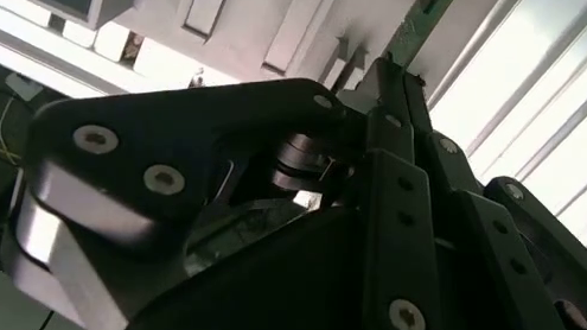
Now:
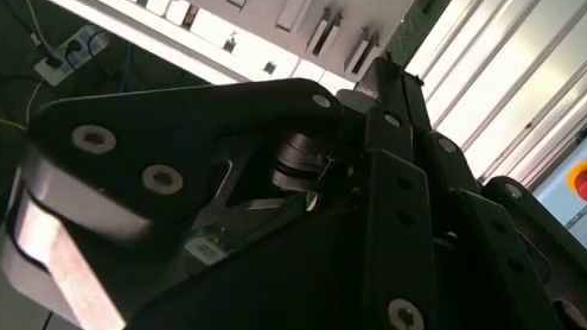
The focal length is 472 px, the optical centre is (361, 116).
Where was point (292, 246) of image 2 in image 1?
on the gripper
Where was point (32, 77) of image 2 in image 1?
[4, 91]
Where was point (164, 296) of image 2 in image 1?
on the gripper
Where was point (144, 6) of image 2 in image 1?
[59, 33]
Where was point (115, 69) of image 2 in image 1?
hidden
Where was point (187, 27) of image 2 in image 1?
[130, 64]
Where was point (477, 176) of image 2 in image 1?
hidden
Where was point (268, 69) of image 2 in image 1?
hidden
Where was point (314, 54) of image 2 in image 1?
hidden
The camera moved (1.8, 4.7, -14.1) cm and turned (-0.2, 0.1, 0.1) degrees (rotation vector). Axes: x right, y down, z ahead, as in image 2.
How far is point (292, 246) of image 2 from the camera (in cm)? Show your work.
Same point in image 1: it moves with the camera, so can't triangulate
Depth by eye ≈ 7.7 cm
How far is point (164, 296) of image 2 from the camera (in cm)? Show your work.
Same point in image 1: it moves with the camera, so can't triangulate
Depth by eye ≈ 6.0 cm
